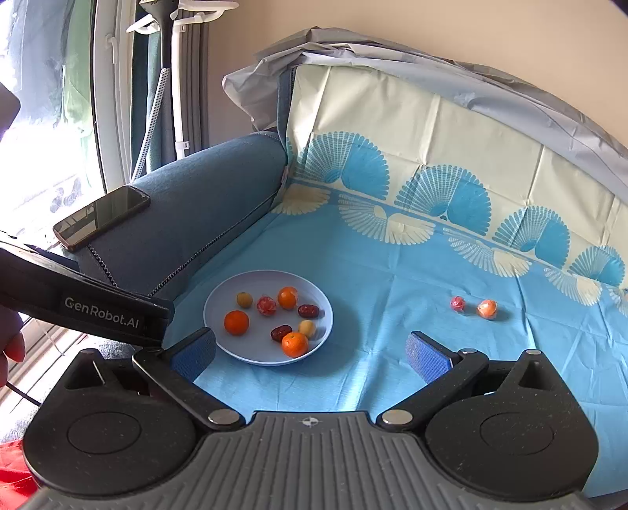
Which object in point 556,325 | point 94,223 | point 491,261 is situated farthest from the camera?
point 491,261

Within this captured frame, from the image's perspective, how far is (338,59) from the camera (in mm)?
648

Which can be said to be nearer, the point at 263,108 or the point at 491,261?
the point at 491,261

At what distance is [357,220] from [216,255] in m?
0.370

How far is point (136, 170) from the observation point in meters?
0.754

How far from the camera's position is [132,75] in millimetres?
728

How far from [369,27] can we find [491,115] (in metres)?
0.464

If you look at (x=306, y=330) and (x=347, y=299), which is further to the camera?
(x=347, y=299)

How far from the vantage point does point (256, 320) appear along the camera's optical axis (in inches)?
17.77

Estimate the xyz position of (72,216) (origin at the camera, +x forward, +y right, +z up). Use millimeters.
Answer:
(334, -365, 72)

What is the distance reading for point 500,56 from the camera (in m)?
0.581

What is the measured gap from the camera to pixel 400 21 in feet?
2.104

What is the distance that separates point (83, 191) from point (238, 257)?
204.6 centimetres

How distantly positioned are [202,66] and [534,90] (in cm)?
117.5

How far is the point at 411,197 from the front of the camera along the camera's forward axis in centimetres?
75.4

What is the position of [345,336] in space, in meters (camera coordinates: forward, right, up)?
(0.452, 0.053, -0.115)

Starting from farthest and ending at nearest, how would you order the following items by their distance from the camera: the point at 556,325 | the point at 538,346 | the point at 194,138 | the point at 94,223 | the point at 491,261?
1. the point at 194,138
2. the point at 491,261
3. the point at 556,325
4. the point at 538,346
5. the point at 94,223

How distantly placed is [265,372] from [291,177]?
0.581m

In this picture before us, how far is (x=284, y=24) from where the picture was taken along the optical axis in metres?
0.767

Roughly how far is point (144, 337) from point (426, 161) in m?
0.761

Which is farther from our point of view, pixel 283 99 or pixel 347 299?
pixel 283 99

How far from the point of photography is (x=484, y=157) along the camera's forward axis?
2.119 ft

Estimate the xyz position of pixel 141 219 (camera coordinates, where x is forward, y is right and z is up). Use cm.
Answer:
(39.6, -26.3, 6.8)
